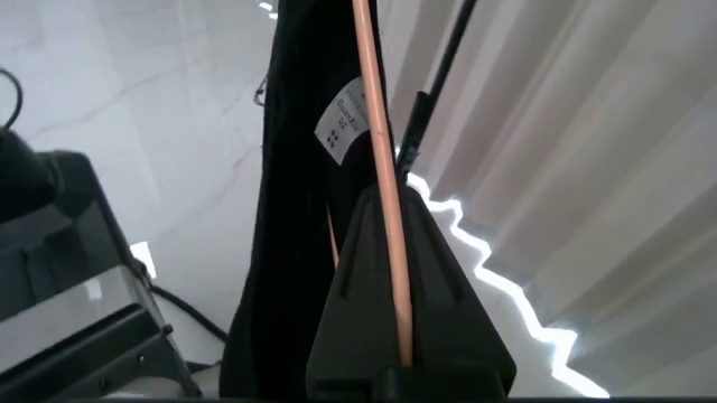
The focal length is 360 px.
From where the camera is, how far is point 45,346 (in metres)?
0.319

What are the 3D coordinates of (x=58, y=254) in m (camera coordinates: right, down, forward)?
(-0.315, 0.057, 0.376)

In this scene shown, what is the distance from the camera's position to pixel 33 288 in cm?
35.2

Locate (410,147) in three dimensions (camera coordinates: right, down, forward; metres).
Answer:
(0.123, -0.122, 0.812)

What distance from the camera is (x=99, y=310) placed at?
1.131 ft

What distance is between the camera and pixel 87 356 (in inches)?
12.93

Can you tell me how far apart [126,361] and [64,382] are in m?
0.048

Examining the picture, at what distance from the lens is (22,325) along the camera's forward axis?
1.079ft

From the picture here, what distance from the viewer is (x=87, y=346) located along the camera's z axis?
32.9cm

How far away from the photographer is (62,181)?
1.388 ft

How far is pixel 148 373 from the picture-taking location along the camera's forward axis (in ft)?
1.130

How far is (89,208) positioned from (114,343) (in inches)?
6.63

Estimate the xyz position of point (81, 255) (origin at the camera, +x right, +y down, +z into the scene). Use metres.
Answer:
(-0.293, 0.058, 0.379)

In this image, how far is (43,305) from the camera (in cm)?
34.2

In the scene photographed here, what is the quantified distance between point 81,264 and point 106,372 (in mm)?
116

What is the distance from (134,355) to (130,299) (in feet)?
0.178
